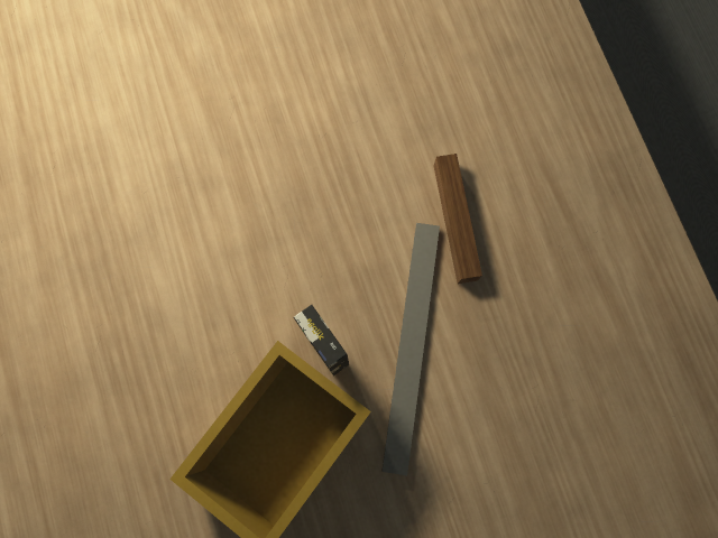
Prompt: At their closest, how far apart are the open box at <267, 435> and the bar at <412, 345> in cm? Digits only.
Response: 1.9

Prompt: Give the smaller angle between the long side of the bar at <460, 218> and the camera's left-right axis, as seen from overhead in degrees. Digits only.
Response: 81

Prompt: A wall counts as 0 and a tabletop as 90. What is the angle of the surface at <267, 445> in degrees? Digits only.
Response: 90

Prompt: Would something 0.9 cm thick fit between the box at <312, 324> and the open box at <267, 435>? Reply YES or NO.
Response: NO

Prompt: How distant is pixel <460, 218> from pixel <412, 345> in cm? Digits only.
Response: 12.9

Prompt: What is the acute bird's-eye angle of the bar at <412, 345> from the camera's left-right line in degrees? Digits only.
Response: 81

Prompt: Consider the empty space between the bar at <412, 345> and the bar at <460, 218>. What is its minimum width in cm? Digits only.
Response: 0.7

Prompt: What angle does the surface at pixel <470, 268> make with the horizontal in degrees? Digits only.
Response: 0

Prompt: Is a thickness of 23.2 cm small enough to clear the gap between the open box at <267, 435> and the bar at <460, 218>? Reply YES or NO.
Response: NO

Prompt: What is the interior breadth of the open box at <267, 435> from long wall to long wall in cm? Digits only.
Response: 7.9

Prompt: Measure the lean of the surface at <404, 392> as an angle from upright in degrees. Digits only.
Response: 90

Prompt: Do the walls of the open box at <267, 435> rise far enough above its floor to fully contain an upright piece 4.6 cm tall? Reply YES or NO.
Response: YES

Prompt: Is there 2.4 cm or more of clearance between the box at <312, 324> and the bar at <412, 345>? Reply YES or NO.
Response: YES

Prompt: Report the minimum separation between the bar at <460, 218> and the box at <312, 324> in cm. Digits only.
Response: 12.9

